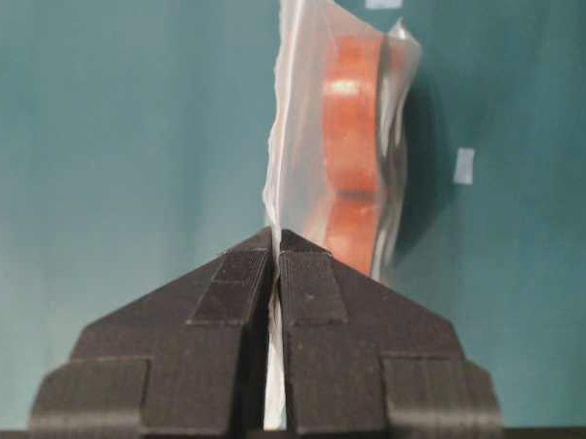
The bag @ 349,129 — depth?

22.7 centimeters

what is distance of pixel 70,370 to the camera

7.9 centimeters

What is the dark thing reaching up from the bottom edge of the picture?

A pair of black gripper fingers

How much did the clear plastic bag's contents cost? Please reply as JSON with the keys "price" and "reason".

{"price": null, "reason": "The photo doesn't show what the contents cost."}

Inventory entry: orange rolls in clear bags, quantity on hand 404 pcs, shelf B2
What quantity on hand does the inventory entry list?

404 pcs

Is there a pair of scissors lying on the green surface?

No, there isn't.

